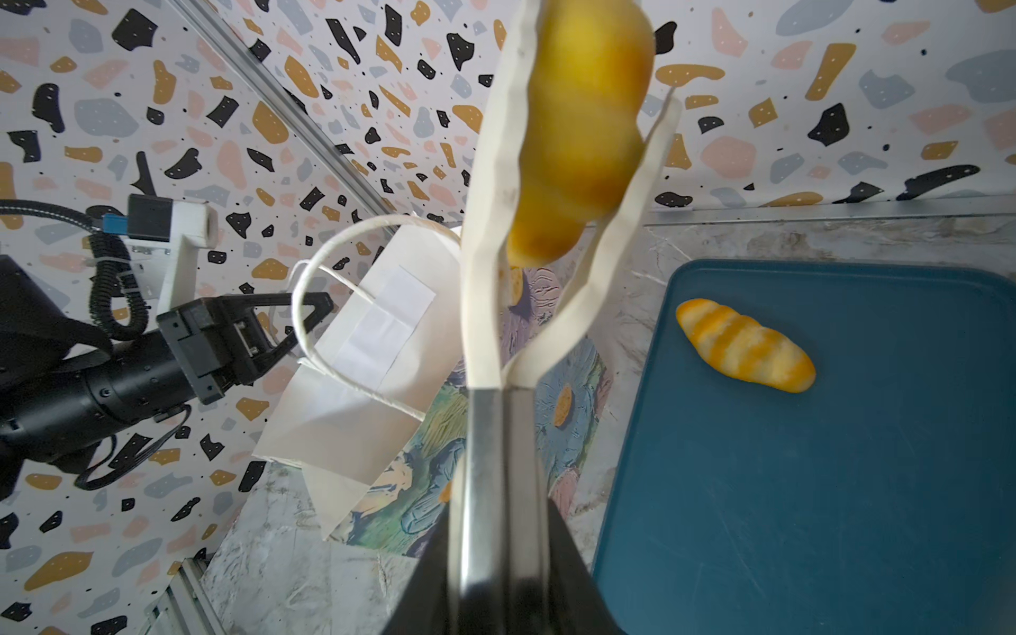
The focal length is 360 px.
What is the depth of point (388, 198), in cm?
82.7
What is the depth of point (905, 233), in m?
0.356
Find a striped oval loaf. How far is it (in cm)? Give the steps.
Location: (744, 347)
Edges: (730, 377), (757, 322)
Size in the image = sqrt((757 - 730)^2 + (377 - 322)^2) = 61 px
True size: about 5.5 cm
Depth = focal length * true size / size in the image = 360 * 5.5 / 61 = 32.5 cm
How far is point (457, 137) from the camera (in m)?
0.590
